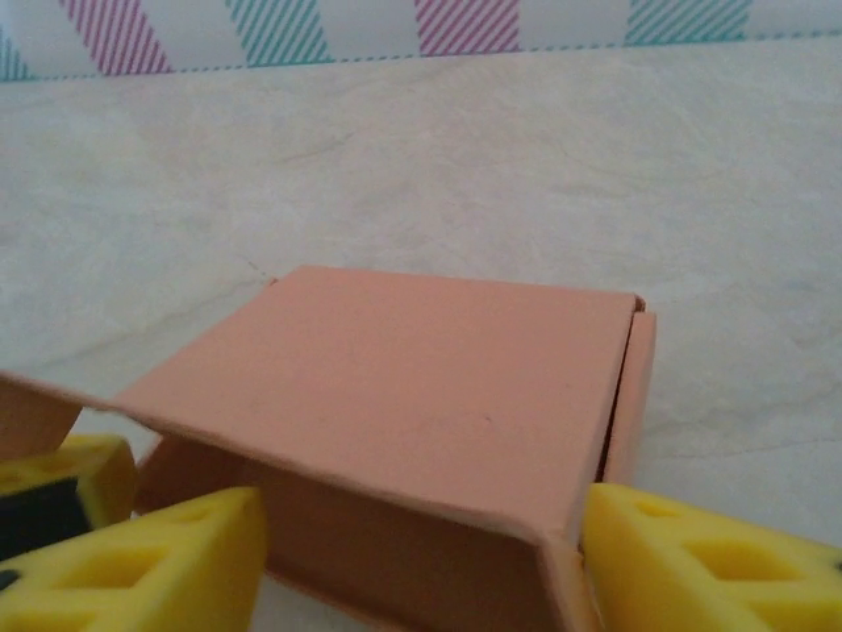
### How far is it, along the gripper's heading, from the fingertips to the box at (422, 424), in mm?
35

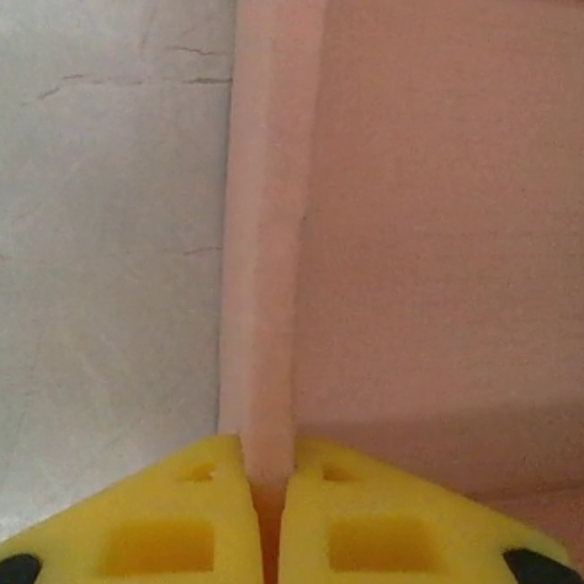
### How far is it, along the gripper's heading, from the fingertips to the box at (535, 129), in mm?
49

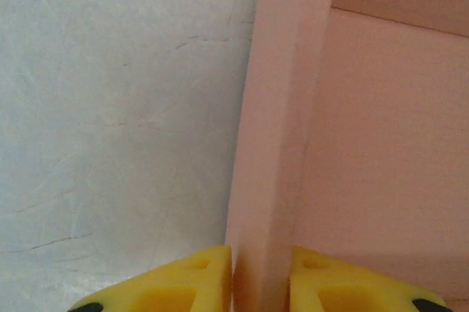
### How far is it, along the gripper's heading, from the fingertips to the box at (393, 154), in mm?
40

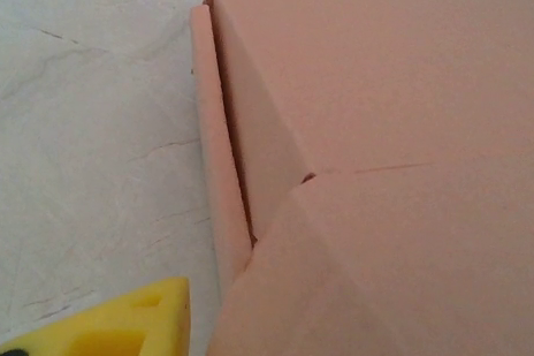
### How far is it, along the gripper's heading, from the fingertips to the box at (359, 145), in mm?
16

